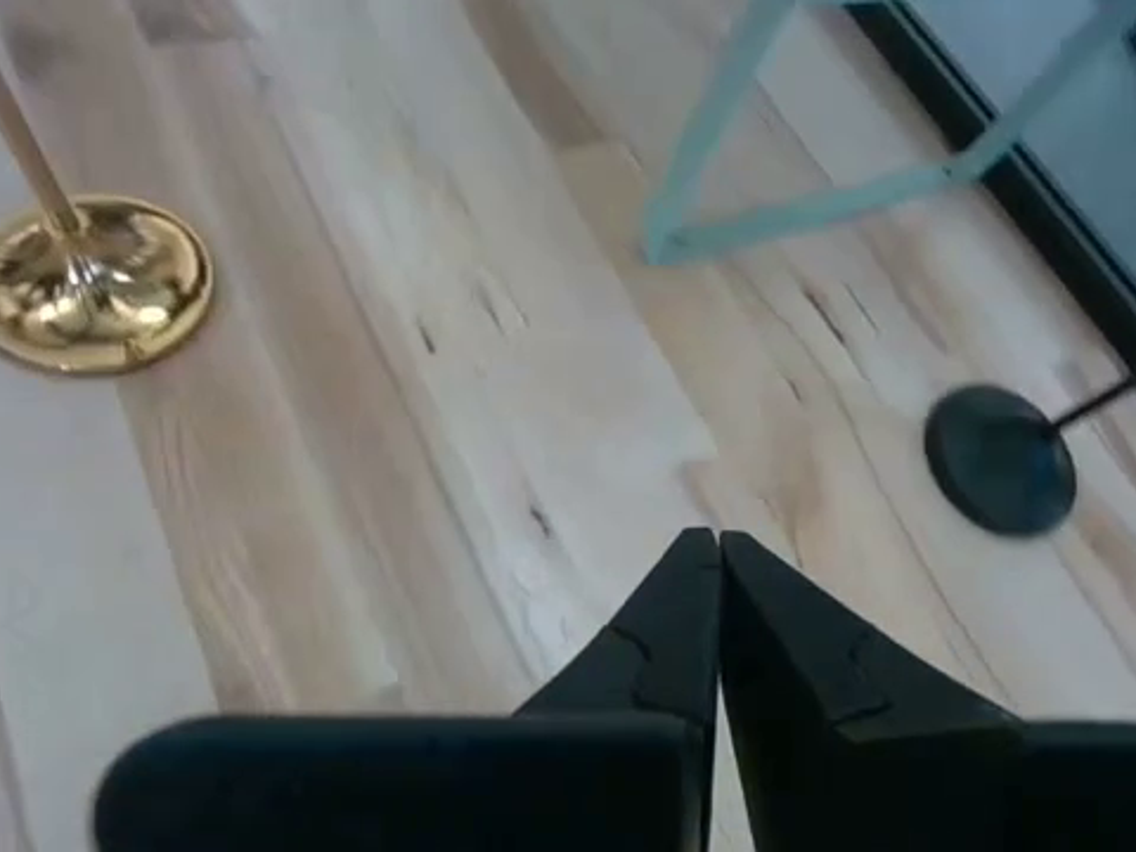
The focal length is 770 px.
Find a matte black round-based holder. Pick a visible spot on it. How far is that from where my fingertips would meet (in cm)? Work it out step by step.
Where the fingertips would meet: pixel (718, 561), depth ≈ 10.9 cm
Matte black round-based holder: pixel (999, 453), depth ≈ 30.7 cm
Ahead = object depth - fingertip depth = 30.7 - 10.9 = 19.8 cm
Right of the fingertips ≈ 13.2 cm
Down from the fingertips ≈ -0.9 cm
Straight-line distance = sqrt(ahead^2 + right^2 + down^2) = sqrt(19.8^2 + 13.2^2 + (-0.9)^2) = 23.8 cm
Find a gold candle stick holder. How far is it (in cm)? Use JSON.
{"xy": [88, 275], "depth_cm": 22.7}
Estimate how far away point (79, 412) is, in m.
0.225
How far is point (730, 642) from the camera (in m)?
0.087
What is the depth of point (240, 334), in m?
0.251
